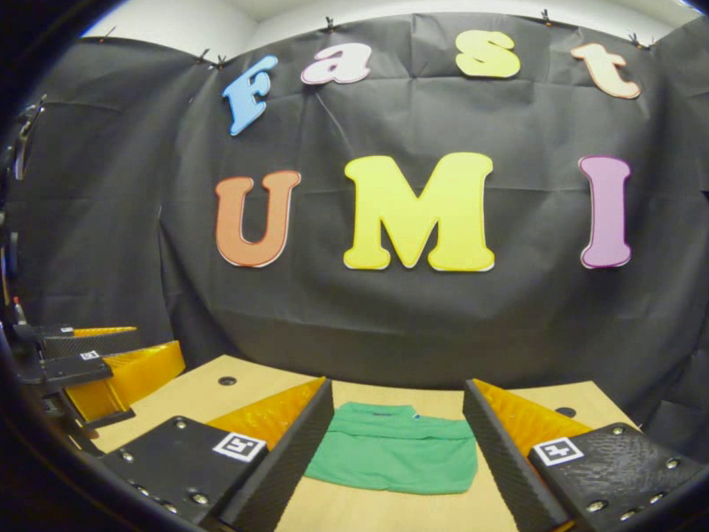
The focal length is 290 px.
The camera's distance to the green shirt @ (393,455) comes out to 16.0 inches.
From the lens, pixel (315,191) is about 29.2 inches away.
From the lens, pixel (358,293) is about 27.3 inches away.
